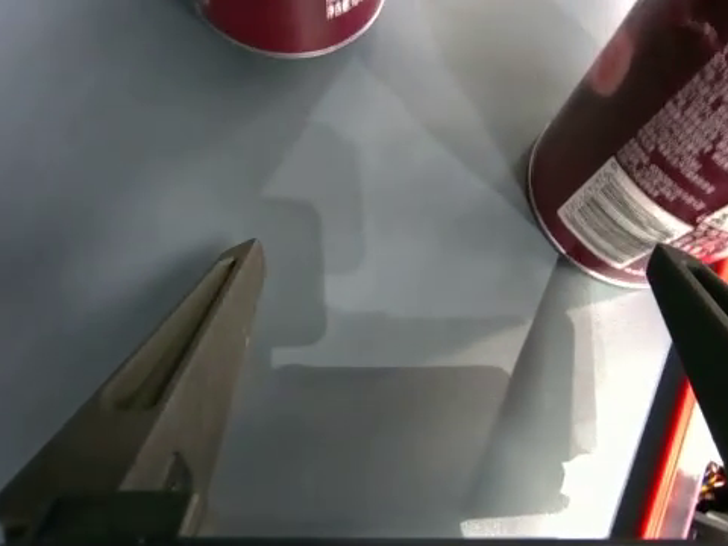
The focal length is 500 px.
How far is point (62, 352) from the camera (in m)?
0.135
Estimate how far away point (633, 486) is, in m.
0.141
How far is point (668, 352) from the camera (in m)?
0.152
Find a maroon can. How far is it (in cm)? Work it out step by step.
Location: (296, 29)
Opposite edges: (216, 28), (367, 28)
Size in the image = 367 - 216 = 151 px
Actual size ≈ 4.8 cm
Distance from the camera = focal length * actual size / size in the image = 500 * 4.8 / 151 = 15.9 cm
